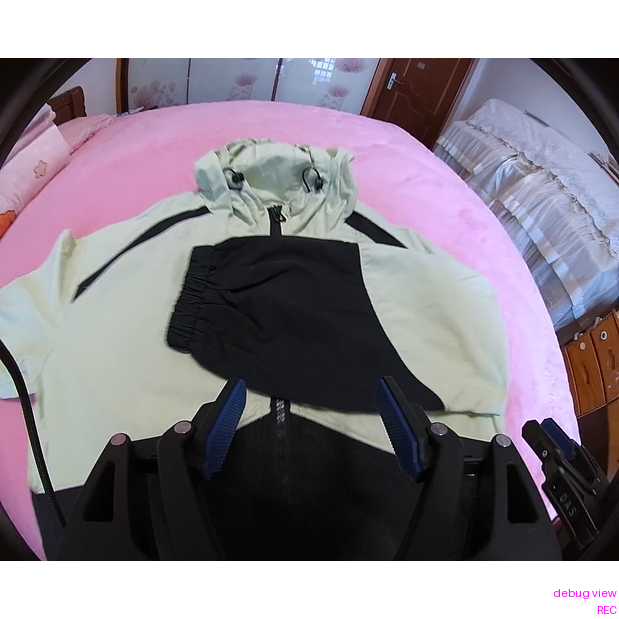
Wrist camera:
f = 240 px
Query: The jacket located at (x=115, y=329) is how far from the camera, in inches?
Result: About 6.4 inches.
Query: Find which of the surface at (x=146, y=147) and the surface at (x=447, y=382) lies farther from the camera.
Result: The surface at (x=146, y=147).
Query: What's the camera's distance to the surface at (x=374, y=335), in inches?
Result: About 8.6 inches.
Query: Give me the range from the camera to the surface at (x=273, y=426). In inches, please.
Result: About 6.3 inches.
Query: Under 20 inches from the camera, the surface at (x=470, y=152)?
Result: No.
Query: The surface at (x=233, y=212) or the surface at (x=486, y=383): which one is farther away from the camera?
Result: The surface at (x=233, y=212).
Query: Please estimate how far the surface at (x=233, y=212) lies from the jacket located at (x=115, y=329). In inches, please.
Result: About 7.7 inches.
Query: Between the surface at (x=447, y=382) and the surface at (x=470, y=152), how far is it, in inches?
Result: About 62.5 inches.
